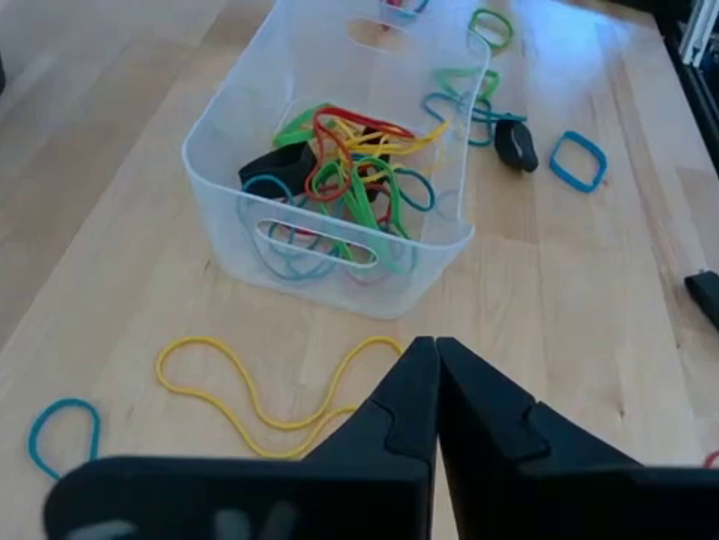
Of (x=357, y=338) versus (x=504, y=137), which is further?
(x=504, y=137)

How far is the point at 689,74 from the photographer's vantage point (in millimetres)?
533

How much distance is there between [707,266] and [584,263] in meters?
0.11

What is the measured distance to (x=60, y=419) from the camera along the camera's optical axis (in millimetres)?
223

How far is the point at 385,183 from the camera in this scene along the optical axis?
12.58 inches

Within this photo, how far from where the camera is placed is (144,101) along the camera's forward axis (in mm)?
349

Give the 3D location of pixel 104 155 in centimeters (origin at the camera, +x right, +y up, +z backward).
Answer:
(-16.3, 7.3, -31.5)

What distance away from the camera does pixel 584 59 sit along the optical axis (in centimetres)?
51.2

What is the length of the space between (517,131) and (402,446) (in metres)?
0.37

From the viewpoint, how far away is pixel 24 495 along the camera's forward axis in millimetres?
204

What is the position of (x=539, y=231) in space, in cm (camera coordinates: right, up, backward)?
(13.2, 2.8, -34.9)

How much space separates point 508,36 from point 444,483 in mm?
456

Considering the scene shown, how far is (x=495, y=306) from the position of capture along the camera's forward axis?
0.30 m

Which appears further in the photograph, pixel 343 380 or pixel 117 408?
pixel 343 380

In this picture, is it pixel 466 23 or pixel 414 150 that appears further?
pixel 466 23

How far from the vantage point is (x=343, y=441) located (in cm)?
6.1

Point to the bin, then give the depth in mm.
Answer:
[324, 195], 305 mm

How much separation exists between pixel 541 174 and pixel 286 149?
20.7cm
